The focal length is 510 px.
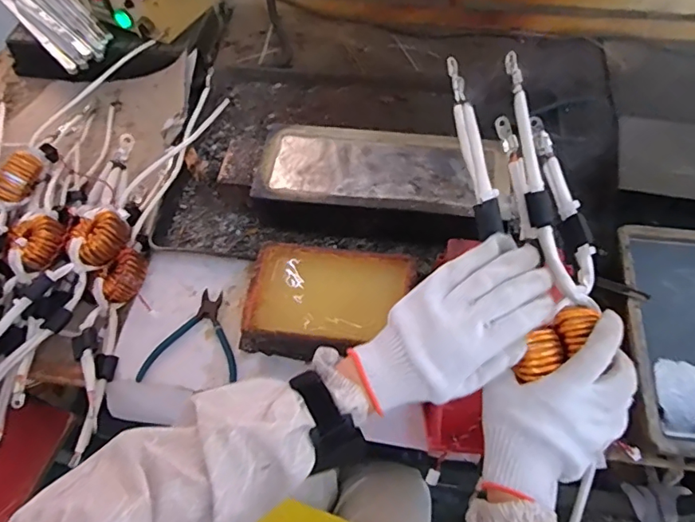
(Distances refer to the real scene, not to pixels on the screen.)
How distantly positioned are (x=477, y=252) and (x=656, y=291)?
0.354m

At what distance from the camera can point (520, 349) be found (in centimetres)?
39.7

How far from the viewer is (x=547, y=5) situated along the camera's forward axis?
3.255ft

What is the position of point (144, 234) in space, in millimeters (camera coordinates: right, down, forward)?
(-286, -36, 725)

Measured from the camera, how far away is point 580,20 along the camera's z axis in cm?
98.8

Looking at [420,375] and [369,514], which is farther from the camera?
[369,514]

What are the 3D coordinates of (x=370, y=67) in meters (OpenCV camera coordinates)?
(0.043, -0.362, 0.967)

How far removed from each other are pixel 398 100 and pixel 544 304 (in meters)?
0.595

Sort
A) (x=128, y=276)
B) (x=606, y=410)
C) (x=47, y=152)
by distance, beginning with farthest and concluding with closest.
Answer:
(x=47, y=152) > (x=128, y=276) > (x=606, y=410)

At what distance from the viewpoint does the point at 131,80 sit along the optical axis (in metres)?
0.964

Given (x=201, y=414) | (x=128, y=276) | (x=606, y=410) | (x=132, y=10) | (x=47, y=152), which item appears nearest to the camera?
(x=201, y=414)

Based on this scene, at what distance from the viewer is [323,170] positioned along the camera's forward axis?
708 millimetres

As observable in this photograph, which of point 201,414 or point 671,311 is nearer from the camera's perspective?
point 201,414

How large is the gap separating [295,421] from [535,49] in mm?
920

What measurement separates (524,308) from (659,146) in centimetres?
49.8

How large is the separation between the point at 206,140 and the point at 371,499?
610mm

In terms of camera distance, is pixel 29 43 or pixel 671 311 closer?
pixel 671 311

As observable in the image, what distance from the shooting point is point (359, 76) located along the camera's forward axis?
3.107 feet

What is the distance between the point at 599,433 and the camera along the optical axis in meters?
0.399

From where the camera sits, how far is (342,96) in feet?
2.992

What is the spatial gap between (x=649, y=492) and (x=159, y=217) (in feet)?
4.000

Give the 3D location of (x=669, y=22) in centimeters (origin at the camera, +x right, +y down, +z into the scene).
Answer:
(62.0, -45.6, 98.0)

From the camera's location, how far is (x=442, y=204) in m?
0.650
